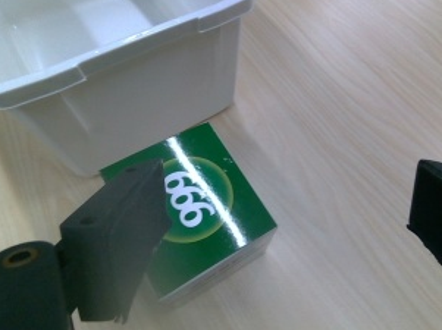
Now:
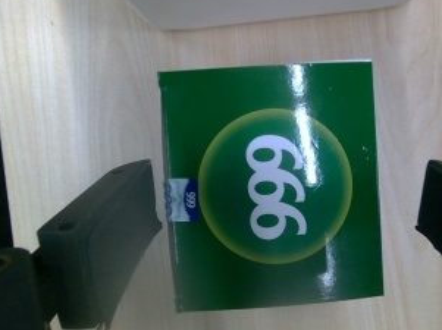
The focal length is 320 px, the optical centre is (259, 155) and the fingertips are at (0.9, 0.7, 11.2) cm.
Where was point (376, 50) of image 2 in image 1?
[231, 133]
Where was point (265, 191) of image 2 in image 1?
[182, 201]
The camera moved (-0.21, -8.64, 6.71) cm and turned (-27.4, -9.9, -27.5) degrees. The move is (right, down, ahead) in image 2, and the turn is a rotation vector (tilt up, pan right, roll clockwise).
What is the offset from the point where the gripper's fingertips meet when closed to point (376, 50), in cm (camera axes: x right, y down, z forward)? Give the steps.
Match in image 1: (231, 133)
Lens distortion: small
Without the rotation = (231, 133) rotated by (27.4, 9.9, 27.5) degrees = (342, -32)
Shift in y = -32 - 50 = -82 px
Pixels from centre = -32 - 155 = -187 px
Depth = (focal length * move down - pixels from centre * move ahead) / shift = (320 * (-8.64) - (-187) * 6.71) / (-82) = (-2764.8 - (-1254.77)) / (-82) = -1510.03 / (-82) = 18.4 cm
Right of the camera = (x - centre x) * depth / focal length = (376 - 259) * 18.4 / 320 = 6.7 cm
Down from the camera = (y - centre y) * depth / focal length = (50 - 155) * 18.4 / 320 = -6.0 cm
From the fingertips = (right, down, depth) - fingertips = (6.7, -6.0, 18.4) - (0.9, 0.7, 11.2) = (5.8, -6.7, 7.2) cm
Is that point where the fingertips would close? no
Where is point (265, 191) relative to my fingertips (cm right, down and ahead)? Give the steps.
Match in image 1: (182, 201)
Lens distortion: small
Without the rotation = (182, 201) rotated by (27.4, 9.9, 27.5) degrees = (259, 20)
Shift in y = 20 - 191 = -171 px
Pixels from centre = 20 - 155 = -135 px
Depth = (focal length * move down - pixels from centre * move ahead) / shift = (320 * (-8.64) - (-135) * 6.71) / (-171) = (-2764.8 - (-905.85)) / (-171) = -1858.95 / (-171) = 10.9 cm
Right of the camera = (x - centre x) * depth / focal length = (265 - 259) * 10.9 / 320 = 0.2 cm
Down from the camera = (y - centre y) * depth / focal length = (191 - 155) * 10.9 / 320 = 1.2 cm
From the fingertips = (right, down, depth) - fingertips = (0.2, 1.2, 10.9) - (0.9, 0.7, 11.2) = (-0.7, 0.5, -0.3) cm
Is that point where the fingertips would close? yes
